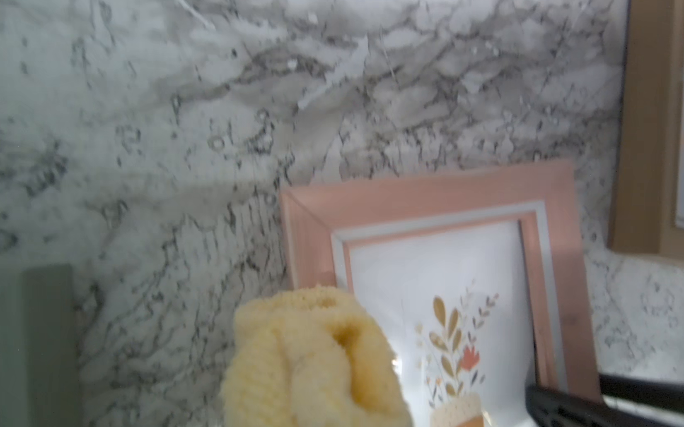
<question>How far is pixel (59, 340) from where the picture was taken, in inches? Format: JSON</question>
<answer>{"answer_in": 3.6}</answer>
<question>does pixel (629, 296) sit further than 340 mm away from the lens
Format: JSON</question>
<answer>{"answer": false}</answer>
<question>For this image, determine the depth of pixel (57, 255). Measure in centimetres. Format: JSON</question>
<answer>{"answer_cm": 9.6}</answer>
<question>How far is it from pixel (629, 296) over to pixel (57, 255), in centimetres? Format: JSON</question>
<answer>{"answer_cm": 29.0}</answer>
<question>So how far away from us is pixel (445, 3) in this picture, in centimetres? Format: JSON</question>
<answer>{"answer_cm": 14.7}</answer>
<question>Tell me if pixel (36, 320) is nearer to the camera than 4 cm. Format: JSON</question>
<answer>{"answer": false}</answer>
